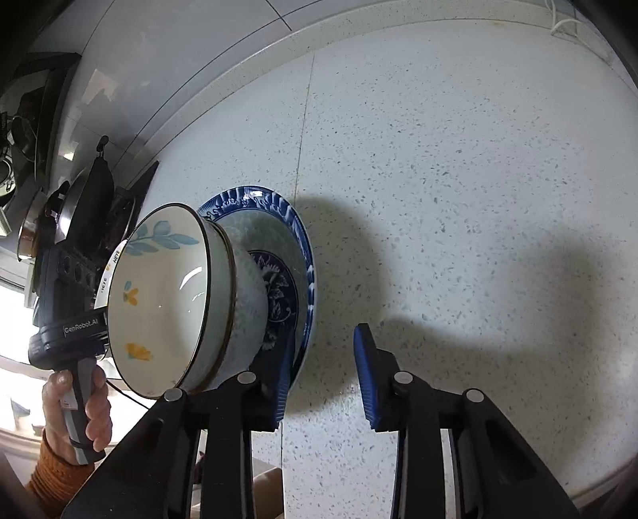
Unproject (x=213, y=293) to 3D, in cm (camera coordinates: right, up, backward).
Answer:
(-4.6, -1.0, -9.7)

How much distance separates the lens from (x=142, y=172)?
1.786ft

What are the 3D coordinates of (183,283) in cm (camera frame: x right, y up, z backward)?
(-10.0, -1.0, -15.9)

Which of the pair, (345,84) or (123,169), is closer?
(345,84)

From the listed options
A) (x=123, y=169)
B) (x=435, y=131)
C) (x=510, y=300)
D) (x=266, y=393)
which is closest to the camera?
(x=266, y=393)

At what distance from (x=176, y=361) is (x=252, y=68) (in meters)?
0.472

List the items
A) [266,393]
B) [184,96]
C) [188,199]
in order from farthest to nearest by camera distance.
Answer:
[184,96] > [188,199] > [266,393]

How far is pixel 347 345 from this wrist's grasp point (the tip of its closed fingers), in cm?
2.4

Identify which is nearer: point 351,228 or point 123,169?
point 351,228

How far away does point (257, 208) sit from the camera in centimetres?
15.8

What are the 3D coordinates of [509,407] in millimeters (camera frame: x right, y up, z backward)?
(105, -76, -89)

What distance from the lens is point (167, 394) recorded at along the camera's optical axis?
0.065m

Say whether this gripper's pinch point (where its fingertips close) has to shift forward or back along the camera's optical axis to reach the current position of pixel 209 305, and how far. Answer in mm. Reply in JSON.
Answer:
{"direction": "back", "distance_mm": 35}

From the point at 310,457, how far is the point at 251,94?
1.584 ft

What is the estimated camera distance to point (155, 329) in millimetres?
146

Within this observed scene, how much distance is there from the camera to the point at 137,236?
0.135 meters

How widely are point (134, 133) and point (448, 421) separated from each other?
781 millimetres

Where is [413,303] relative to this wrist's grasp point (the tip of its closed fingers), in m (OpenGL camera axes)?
(0.053, 0.017, -0.004)

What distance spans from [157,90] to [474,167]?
597 millimetres

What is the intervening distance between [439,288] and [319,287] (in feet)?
0.256

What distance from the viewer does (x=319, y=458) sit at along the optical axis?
0.129 m

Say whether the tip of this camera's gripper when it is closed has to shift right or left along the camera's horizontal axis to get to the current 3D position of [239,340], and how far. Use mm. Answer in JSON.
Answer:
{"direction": "left", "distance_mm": 40}

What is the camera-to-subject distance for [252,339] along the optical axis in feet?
0.411

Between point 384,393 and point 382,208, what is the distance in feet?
0.397

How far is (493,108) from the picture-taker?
0.438 ft

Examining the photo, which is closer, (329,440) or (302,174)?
(329,440)

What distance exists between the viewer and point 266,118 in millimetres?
269
